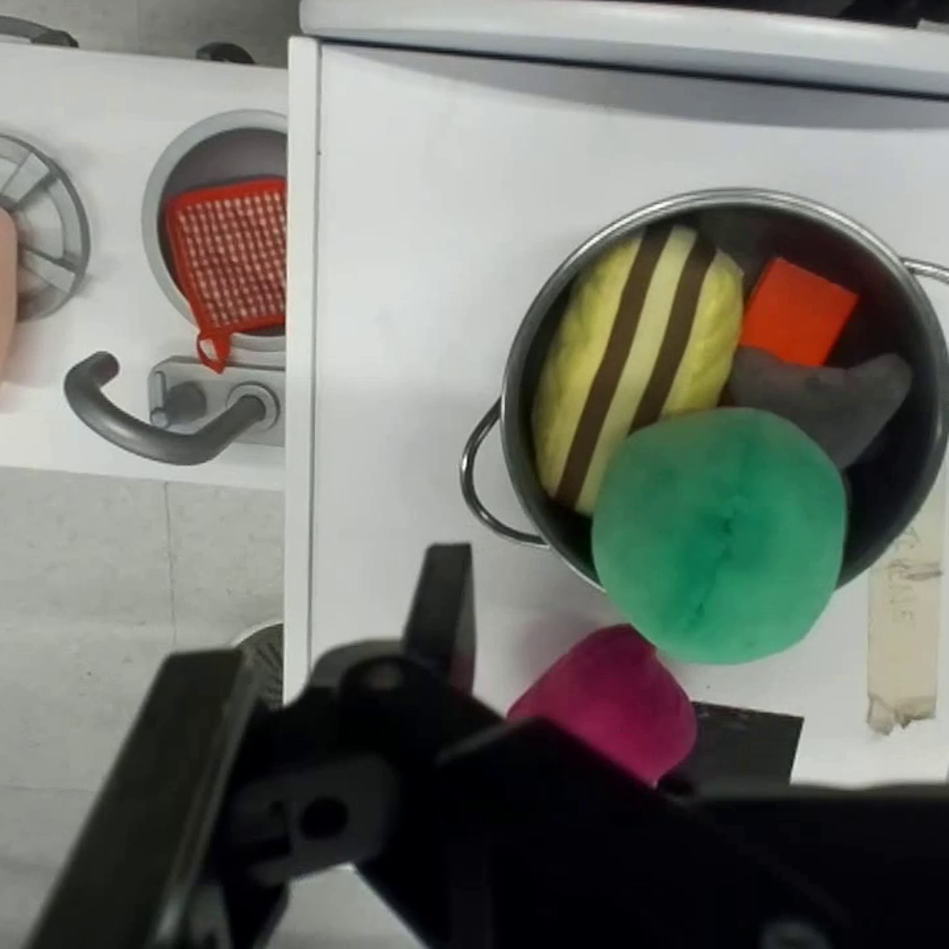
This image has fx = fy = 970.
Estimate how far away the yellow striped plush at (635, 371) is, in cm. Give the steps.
True size ~ 8.6 cm
Endpoints: (582, 514), (689, 229)
Size in pixels = sqrt((689 - 582)**2 + (514 - 229)**2) = 304 px
Depth = focal length * true size / size in pixels = 970 * 8.6 / 304 = 27.4 cm
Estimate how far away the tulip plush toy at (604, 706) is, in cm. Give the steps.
True size ~ 5.3 cm
Endpoints: (557, 659), (672, 773)
Size in pixels = sqrt((672 - 557)**2 + (773 - 659)**2) = 162 px
Depth = focal length * true size / size in pixels = 970 * 5.3 / 162 = 31.7 cm
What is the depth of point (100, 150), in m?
0.659
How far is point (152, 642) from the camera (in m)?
1.261
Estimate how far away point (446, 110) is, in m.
0.294
